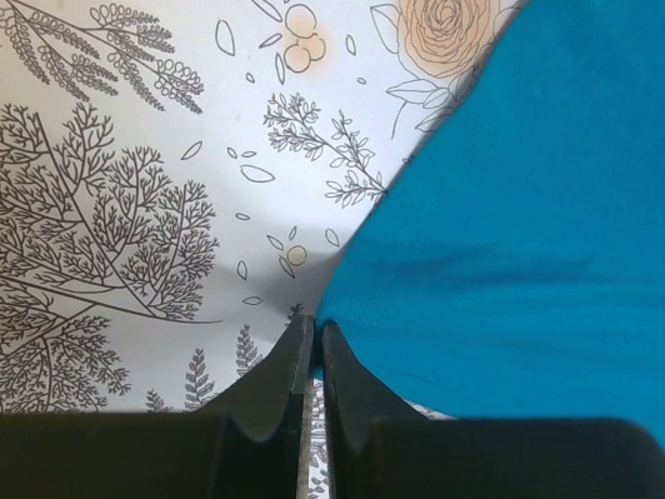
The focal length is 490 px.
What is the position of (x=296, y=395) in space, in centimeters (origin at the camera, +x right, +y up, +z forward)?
(-0.6, -2.6, 8.7)

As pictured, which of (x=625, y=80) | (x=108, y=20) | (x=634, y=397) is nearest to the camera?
(x=108, y=20)

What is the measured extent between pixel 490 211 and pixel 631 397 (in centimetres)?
22.5

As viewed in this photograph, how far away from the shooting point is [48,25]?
116 millimetres

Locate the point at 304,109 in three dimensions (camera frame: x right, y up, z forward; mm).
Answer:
(-9, 43, 151)

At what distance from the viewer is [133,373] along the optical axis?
156mm

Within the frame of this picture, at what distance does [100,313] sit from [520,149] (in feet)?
0.546

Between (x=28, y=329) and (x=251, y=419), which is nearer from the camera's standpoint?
(x=251, y=419)

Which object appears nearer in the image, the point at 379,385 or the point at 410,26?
the point at 379,385

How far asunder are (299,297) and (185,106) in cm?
7.4

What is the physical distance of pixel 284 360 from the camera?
105 millimetres

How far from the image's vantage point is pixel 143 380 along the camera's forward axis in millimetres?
158

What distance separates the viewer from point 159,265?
0.148 metres

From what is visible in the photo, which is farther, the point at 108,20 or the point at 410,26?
the point at 410,26

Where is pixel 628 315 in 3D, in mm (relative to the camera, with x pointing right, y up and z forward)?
(177, -40, 295)

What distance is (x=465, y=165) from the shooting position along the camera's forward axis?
188 millimetres

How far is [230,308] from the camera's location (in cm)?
16.4

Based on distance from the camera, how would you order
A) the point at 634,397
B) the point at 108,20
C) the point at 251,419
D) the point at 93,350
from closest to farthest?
the point at 251,419, the point at 108,20, the point at 93,350, the point at 634,397

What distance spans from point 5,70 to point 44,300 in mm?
61

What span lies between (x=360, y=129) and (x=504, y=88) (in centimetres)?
6.0

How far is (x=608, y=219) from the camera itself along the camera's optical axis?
25.0 cm

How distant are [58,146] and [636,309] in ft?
1.029

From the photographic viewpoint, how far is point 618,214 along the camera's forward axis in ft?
0.826
